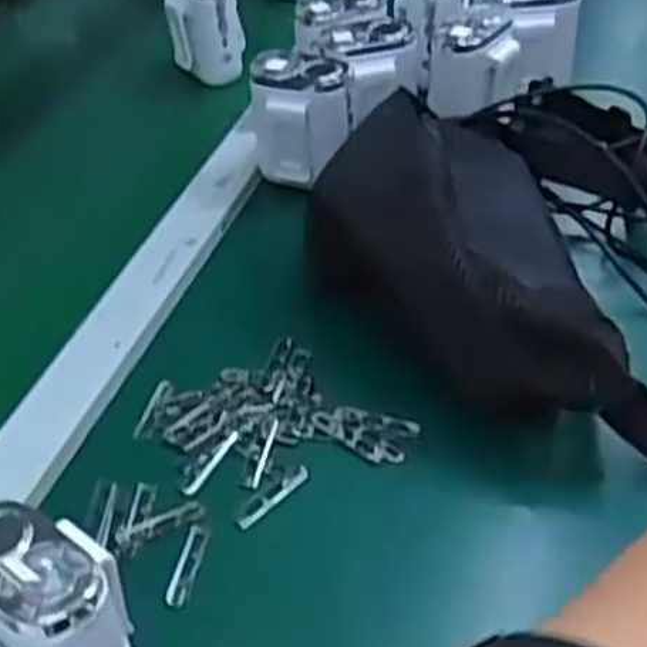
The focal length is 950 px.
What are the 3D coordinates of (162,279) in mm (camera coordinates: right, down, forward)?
(-102, -28, 600)

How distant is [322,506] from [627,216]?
0.27 metres

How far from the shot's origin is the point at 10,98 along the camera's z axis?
1029mm

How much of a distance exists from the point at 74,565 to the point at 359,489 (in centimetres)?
16.6

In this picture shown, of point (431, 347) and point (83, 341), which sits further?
point (83, 341)

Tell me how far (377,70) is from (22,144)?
0.55 m

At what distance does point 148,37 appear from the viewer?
1227 mm

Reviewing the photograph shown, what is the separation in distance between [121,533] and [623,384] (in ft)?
0.78

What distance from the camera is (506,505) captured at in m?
0.46

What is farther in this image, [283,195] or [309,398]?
[283,195]

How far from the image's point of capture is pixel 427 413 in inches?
18.82

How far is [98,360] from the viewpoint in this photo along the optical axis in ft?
1.80

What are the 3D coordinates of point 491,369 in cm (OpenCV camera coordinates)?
(7.8, 2.1, 45.2)

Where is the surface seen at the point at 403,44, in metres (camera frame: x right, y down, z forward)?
(0.053, -0.188, 0.653)

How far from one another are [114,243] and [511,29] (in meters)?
0.34

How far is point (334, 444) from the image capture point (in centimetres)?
48.0

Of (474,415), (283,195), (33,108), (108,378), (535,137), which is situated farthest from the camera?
(33,108)

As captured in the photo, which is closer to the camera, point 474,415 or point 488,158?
point 474,415

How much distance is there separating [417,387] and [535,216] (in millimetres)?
120

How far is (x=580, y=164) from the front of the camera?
58.0 centimetres

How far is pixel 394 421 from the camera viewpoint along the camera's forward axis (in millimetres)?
485

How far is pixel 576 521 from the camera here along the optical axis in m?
0.46

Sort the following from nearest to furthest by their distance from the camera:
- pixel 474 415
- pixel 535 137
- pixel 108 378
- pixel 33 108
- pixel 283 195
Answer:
pixel 474 415
pixel 108 378
pixel 535 137
pixel 283 195
pixel 33 108
